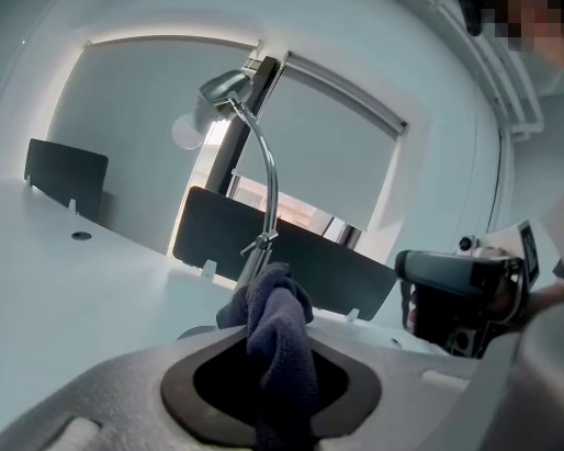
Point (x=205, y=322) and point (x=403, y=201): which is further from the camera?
Point (x=403, y=201).
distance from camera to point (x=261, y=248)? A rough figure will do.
About 18 cm.
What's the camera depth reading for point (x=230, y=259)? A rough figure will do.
About 47 cm.
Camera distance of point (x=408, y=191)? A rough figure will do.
About 65 cm.
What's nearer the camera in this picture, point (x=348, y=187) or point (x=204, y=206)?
Point (x=204, y=206).
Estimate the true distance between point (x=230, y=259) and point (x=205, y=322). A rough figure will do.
About 20 cm.
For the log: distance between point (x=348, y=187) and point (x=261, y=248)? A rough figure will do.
About 72 cm.
